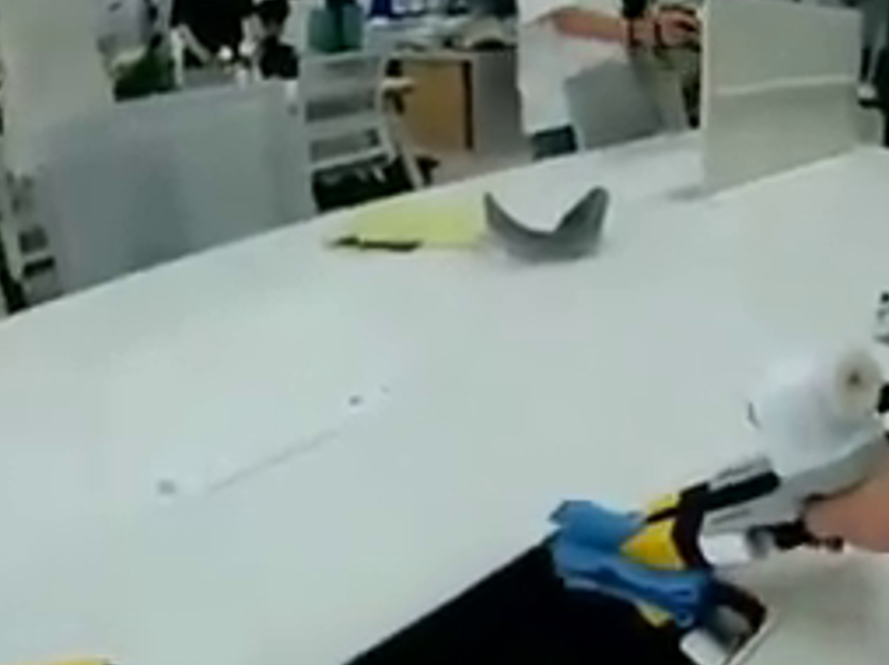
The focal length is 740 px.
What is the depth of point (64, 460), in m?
0.597
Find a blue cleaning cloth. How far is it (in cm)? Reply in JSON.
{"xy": [593, 533], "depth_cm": 47.5}
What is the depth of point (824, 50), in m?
1.488
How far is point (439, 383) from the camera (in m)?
0.717
